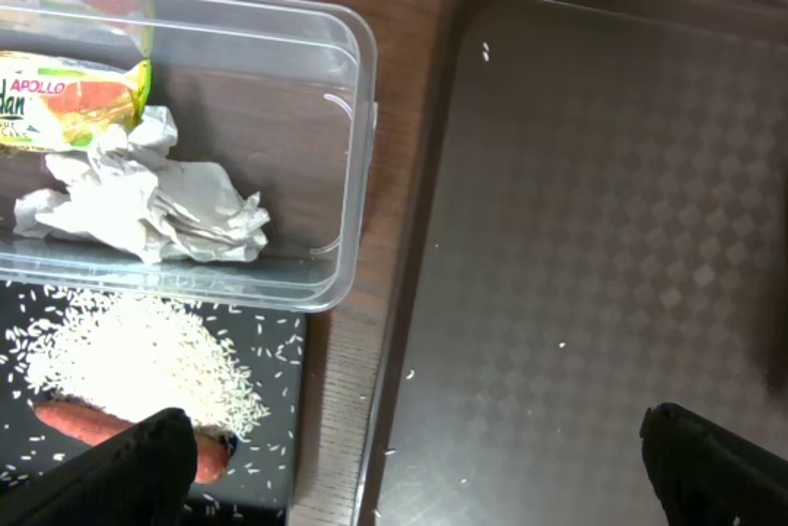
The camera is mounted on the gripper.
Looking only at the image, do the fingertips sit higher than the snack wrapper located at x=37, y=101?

nope

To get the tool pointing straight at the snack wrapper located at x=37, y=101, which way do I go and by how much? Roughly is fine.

left by 22 centimeters and up by 4 centimeters

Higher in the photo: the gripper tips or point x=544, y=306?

point x=544, y=306

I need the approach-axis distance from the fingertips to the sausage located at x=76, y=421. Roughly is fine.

approx. 16 centimeters

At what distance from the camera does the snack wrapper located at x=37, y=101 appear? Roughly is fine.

approx. 28 centimeters

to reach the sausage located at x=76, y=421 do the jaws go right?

nope

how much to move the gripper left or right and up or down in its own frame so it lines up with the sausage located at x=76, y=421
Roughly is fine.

left by 22 centimeters and down by 16 centimeters

